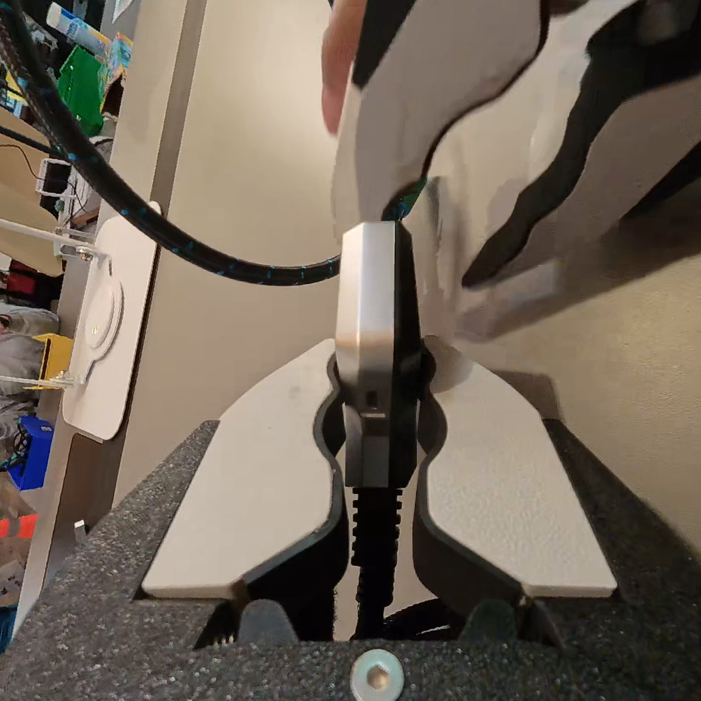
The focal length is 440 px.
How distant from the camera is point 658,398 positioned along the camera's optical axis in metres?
0.14

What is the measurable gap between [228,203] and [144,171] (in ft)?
0.63

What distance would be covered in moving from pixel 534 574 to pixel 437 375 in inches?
2.11

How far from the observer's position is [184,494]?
0.08 m

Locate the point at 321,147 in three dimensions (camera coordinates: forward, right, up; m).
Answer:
(0.286, -0.016, 0.124)

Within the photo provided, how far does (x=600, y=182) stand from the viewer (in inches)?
4.70

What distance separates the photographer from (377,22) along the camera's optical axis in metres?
0.10

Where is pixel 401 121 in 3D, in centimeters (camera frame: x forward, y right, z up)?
(11.0, 1.3, 5.4)

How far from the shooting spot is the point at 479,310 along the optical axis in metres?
0.19

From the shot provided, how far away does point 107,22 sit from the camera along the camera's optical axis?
86.48 inches

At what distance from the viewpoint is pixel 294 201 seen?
0.29m

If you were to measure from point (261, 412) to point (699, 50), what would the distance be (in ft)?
0.40

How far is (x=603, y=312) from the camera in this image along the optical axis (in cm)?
15.3

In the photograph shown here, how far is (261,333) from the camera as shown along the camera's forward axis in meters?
0.29

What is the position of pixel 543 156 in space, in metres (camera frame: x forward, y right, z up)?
(0.181, 0.080, 0.078)
